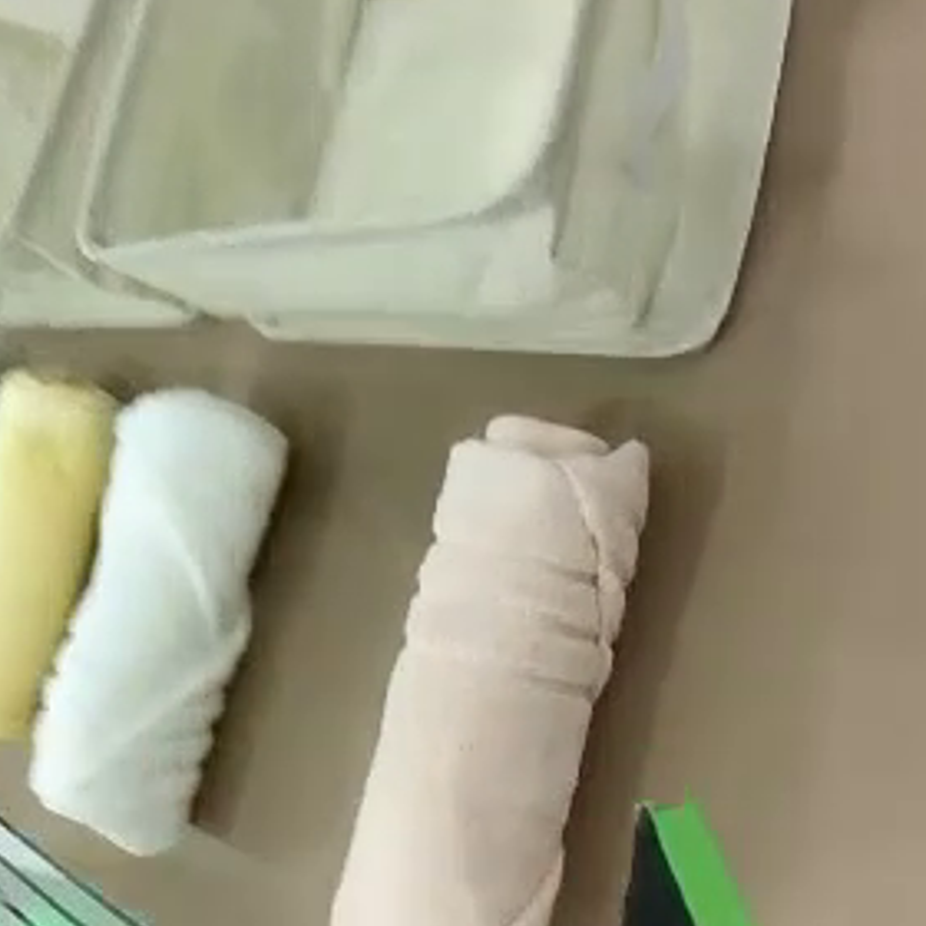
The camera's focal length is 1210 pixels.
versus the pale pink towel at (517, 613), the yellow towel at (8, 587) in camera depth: farther
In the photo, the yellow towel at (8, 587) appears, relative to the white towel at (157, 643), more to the left.
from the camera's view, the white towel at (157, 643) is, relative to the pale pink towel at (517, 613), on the left.
